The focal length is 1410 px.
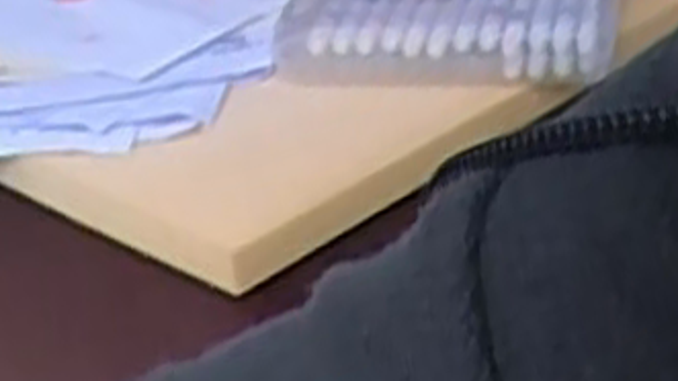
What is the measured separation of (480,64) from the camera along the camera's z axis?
0.761 m

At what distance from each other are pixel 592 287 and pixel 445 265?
0.029 m

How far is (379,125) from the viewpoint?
705 millimetres

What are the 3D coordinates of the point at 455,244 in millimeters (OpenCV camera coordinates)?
(21, 10, 254)

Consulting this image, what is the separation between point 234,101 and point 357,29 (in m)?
0.084

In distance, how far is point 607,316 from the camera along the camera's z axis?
237 millimetres

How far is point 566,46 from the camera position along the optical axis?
29.96 inches

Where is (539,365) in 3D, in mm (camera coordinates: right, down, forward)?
(35, 30, 241)

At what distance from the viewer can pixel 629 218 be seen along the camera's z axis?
0.767 ft

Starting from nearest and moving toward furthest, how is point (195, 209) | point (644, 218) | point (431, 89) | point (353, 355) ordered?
point (644, 218), point (353, 355), point (195, 209), point (431, 89)

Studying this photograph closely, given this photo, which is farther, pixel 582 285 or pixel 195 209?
pixel 195 209

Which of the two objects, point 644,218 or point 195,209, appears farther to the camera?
point 195,209

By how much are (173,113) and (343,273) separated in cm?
48.1

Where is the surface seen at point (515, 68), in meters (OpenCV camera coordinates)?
(0.096, -0.066, 0.761)

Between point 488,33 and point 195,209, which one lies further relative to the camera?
point 488,33

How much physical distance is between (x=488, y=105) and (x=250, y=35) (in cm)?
17.2

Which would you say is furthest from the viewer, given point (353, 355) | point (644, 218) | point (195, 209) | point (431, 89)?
point (431, 89)

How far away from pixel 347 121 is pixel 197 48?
14.7 centimetres

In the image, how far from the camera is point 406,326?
0.254 metres

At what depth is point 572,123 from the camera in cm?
24.6

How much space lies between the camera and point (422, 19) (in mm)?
799

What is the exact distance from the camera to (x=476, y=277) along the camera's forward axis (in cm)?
25.1

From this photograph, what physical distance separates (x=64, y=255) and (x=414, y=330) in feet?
1.748
